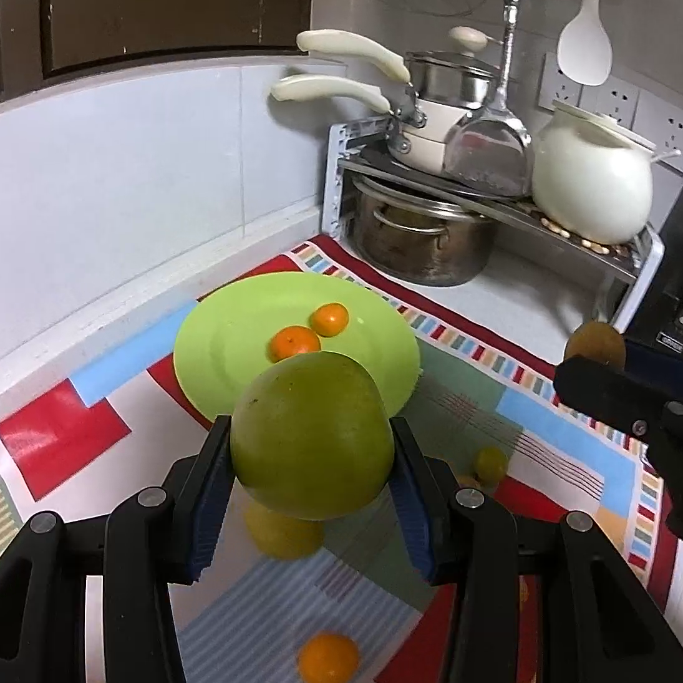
Prompt: If the camera swivels sideways, in which direction, right or left, does the green plate located at (222, 339) get centred before it is lost?
Response: left

Prompt: If the image is split into two equal columns numbered 0 and 1 from the left, which holds the green plate located at (222, 339), column 1 or column 0?
Response: column 0

Prompt: If you swept your gaze across the photo from one side edge to the other, which edge, left or right, should you start from to reach the patterned cloth located at (108, 431) as late as possible?
Response: right

